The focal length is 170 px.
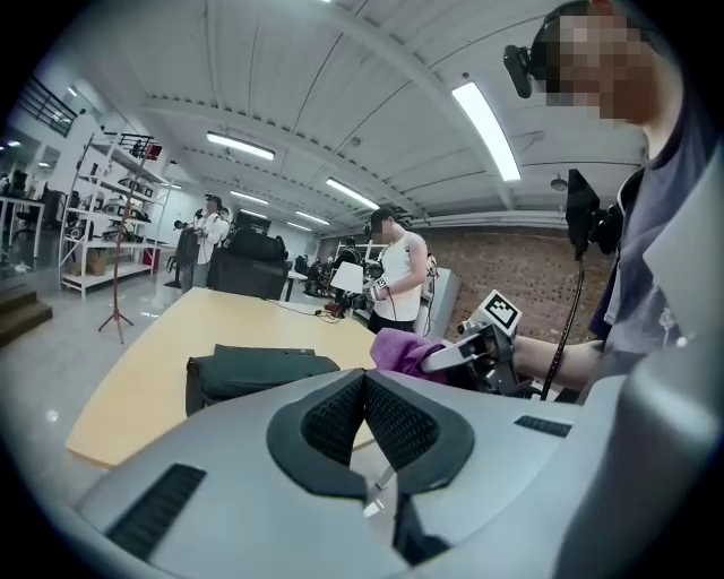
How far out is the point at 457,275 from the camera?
290.0cm

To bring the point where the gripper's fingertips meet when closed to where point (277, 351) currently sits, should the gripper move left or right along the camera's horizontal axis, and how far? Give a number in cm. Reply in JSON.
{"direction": "left", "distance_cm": 27.7}

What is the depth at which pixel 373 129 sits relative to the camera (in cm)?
171.4

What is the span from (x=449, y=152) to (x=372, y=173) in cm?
144.9

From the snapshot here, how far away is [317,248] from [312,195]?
6.444 feet

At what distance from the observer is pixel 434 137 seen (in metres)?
1.563

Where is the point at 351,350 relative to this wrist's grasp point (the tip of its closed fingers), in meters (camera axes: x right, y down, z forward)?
(-0.057, 0.209, 0.587)

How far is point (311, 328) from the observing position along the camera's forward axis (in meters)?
0.803

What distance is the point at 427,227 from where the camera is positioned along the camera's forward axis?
11.970ft

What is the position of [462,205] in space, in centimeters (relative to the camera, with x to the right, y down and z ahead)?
(188.0, -157.4, 280.1)

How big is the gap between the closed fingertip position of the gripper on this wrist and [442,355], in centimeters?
15.6

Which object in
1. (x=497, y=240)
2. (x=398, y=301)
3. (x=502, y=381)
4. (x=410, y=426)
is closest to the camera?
(x=410, y=426)

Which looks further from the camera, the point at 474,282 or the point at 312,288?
the point at 312,288

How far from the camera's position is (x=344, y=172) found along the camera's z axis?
8.540ft

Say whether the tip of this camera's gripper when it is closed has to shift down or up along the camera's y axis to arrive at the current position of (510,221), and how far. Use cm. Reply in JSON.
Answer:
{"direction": "up", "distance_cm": 105.4}

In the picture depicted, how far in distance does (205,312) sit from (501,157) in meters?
2.442

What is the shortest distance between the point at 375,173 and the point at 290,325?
10.029 feet

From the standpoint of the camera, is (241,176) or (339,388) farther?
(241,176)

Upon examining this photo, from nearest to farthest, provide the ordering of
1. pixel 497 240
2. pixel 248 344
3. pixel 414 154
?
pixel 248 344 < pixel 414 154 < pixel 497 240

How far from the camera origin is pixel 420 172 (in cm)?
234.8

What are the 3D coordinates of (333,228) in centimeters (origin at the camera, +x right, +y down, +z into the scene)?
(-100.1, -198.8, 553.4)

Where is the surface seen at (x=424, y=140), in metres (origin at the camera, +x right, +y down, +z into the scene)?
(0.773, -1.846, 1.681)

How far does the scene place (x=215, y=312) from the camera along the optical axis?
596 millimetres

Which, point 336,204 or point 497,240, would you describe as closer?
point 497,240

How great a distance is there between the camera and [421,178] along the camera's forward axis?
2486mm

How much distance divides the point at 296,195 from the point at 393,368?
530.0 cm

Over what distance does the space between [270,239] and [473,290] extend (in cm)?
296.2
